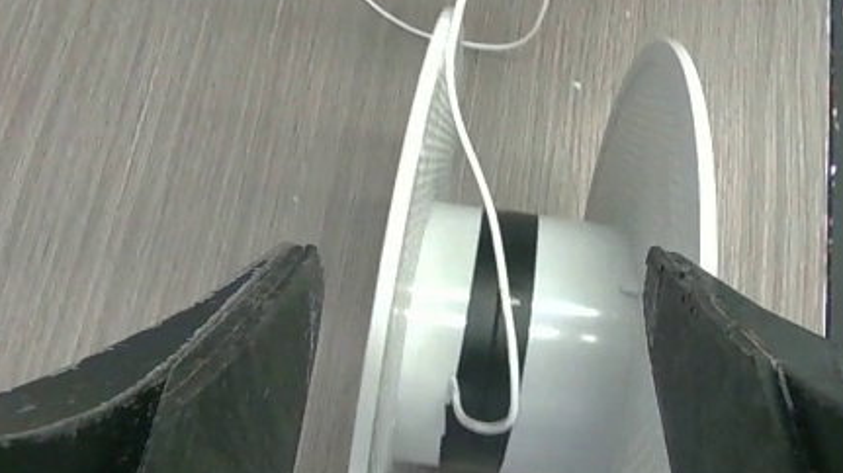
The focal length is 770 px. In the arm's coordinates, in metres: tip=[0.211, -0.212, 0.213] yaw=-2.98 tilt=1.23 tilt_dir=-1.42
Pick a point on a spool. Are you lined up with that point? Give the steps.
Spool: at (585, 436)
Going straight down, the gripper lands at: (479, 318)
Gap right in the picture ≈ 0.029 m
Gap up in the picture ≈ -0.031 m
Picture right, in the arm's axes = (cos(yaw), sin(yaw)) = (cos(-2.98), sin(-2.98)) = (-0.987, -0.161)
Picture up, in the arm's axes = (-sin(yaw), cos(yaw)) = (0.161, -0.987)
Move = gap right × picture right + gap up × picture up = 0.029 × (-0.987, -0.161) + (-0.031) × (0.161, -0.987) = (-0.034, 0.026) m
New position = tip + move = (0.211, -0.212) + (-0.034, 0.026) = (0.177, -0.186) m
Distance to move = √((-0.034)² + 0.026²) = 0.043 m
Lined up (within 0.02 m)? 0.043 ≥ 0.02, so no
